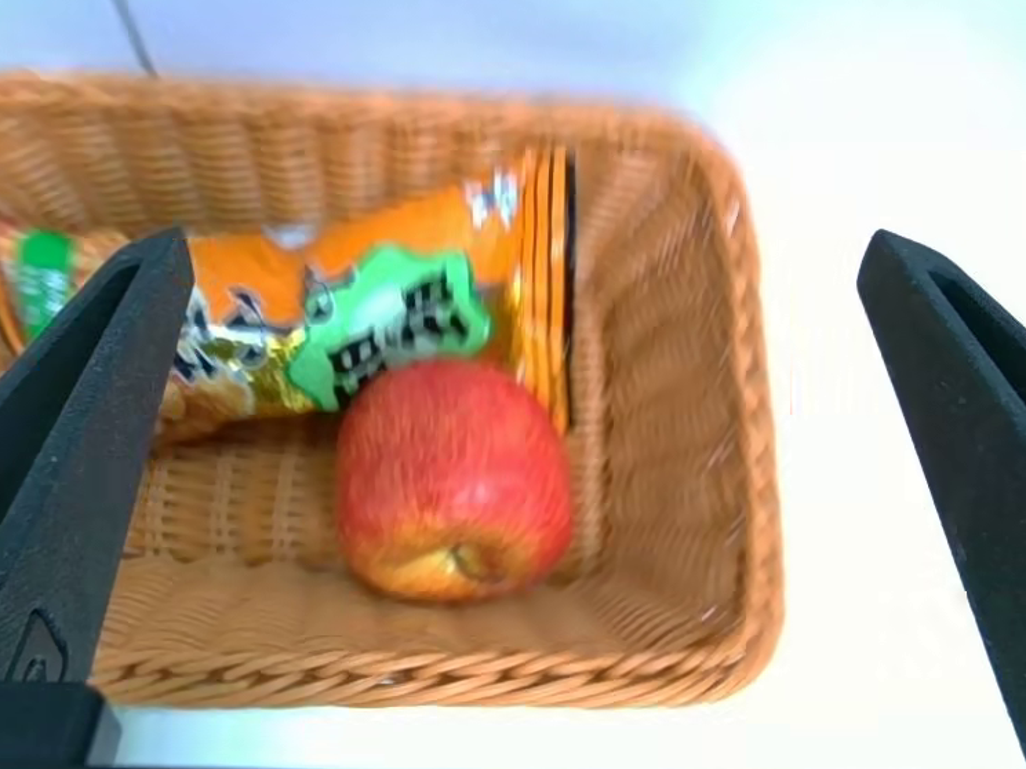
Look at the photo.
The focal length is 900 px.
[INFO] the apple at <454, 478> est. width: 0.08 m
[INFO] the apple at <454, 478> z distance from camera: 0.27 m
